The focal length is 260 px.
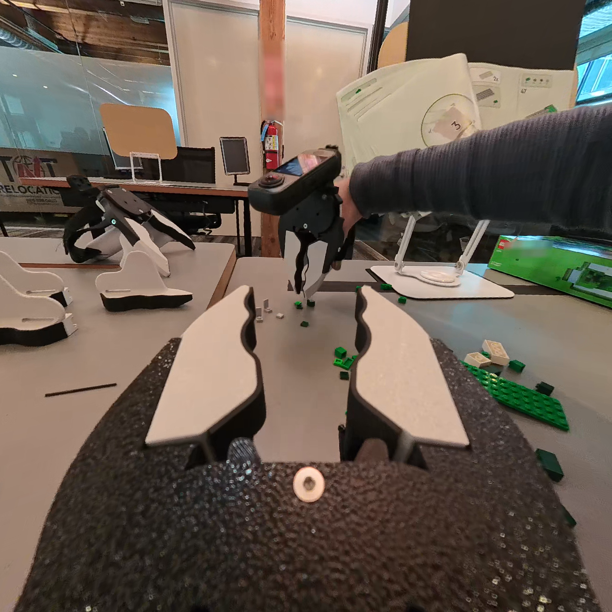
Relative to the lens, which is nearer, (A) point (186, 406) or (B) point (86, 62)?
(A) point (186, 406)

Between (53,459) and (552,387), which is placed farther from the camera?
(552,387)

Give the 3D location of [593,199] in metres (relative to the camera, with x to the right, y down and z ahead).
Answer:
(0.231, -0.086, 0.206)

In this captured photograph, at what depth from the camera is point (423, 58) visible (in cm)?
37.1

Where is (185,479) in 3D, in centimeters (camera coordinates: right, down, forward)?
(-2.4, 3.4, 5.0)

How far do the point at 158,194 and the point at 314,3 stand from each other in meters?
2.990

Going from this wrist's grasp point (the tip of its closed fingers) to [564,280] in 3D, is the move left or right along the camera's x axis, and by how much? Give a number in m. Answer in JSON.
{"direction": "right", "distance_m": 0.492}

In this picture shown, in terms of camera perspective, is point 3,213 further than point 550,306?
Yes

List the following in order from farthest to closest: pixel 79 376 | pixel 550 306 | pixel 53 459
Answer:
pixel 550 306
pixel 79 376
pixel 53 459

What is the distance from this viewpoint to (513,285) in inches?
20.58

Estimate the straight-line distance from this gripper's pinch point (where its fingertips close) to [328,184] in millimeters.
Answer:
198

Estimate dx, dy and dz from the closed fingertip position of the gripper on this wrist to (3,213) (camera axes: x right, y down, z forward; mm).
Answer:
(-4106, -1243, 3340)

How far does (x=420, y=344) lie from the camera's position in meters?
0.090

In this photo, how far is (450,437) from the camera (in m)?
0.062

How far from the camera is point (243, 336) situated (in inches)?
3.64

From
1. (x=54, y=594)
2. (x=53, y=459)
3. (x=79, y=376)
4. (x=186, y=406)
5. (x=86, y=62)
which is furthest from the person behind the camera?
(x=86, y=62)

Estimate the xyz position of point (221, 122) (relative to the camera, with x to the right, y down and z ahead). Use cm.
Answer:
(-102.5, -221.7, 310.9)

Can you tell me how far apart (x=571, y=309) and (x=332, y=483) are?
0.576 m

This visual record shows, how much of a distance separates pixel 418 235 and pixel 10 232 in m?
5.069

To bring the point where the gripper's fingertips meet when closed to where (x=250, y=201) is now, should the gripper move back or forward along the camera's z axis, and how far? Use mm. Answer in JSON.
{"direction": "forward", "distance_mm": 105}

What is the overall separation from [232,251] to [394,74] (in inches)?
14.77

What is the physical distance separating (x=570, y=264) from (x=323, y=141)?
357.1 cm

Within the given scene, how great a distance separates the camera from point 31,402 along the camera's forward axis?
0.162 metres

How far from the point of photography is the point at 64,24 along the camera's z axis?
9.258 ft

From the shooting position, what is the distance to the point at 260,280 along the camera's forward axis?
45.4 centimetres

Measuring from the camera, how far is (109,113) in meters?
1.330

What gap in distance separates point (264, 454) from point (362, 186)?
0.961 feet
